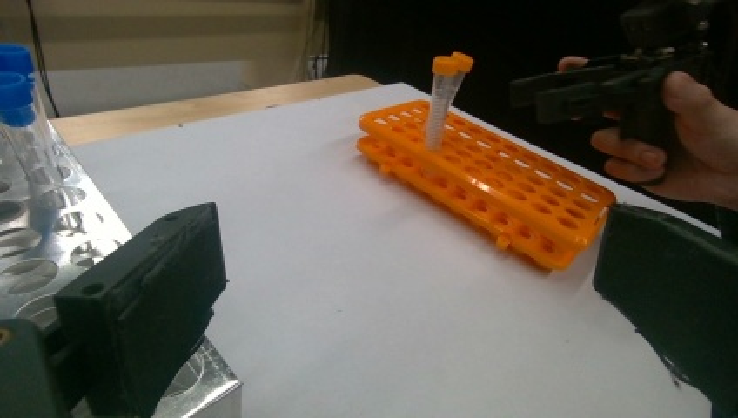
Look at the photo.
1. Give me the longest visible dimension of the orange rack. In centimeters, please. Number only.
23.9
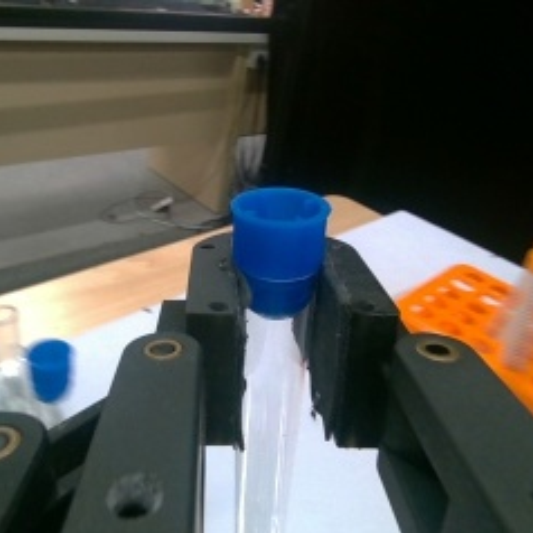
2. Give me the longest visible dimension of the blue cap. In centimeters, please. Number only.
2.5
